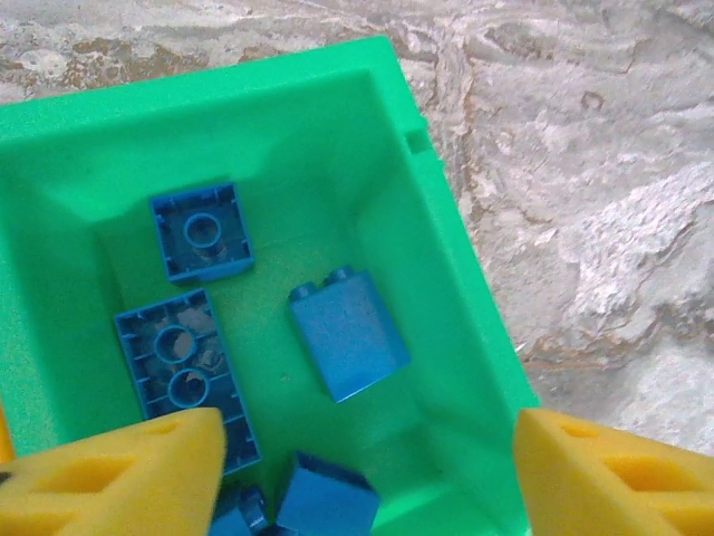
Question: Assess if the green rectangular plastic bin at 335,123 is at a larger distance from the camera than the surface at 414,50. (yes/no)
Answer: No.

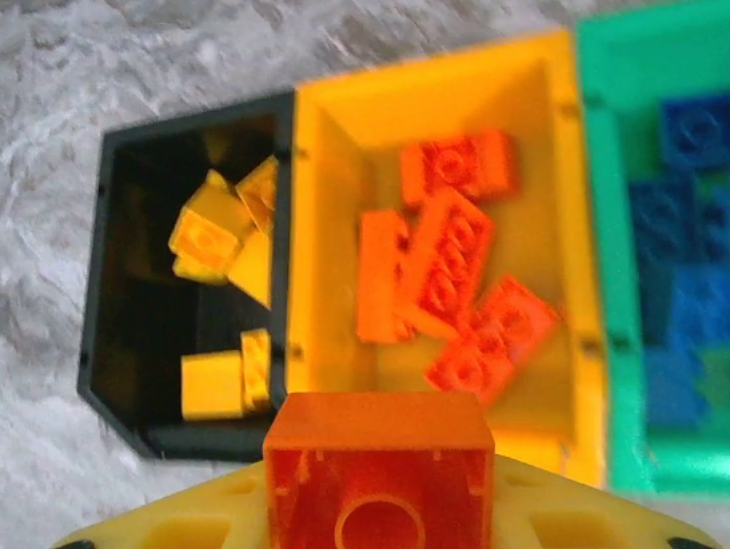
Question: Assess if the green bin at 609,233 is at a larger distance from the camera than the surface at 4,542. (yes/no)
Answer: No.

